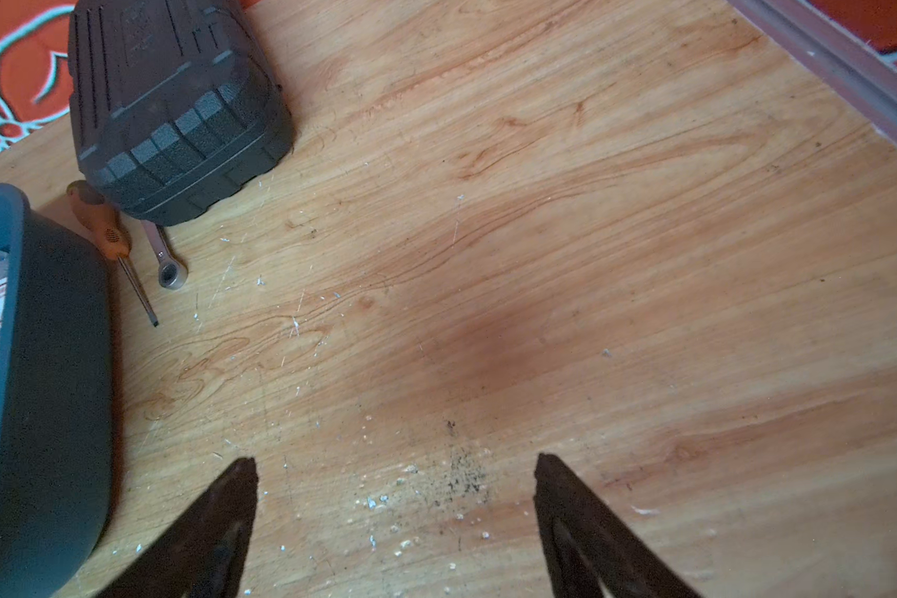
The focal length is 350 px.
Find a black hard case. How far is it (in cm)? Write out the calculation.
Location: (165, 87)
Edge pixels: (73, 131), (256, 44)
Size in the image = sqrt((256 - 73)^2 + (131 - 44)^2) = 203 px
Real size: about 13.7 cm
Distance = focal length * real size / size in the image = 350 * 13.7 / 203 = 23.6 cm
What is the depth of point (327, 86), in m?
0.287
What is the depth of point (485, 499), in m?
0.160
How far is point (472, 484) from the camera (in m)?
0.163
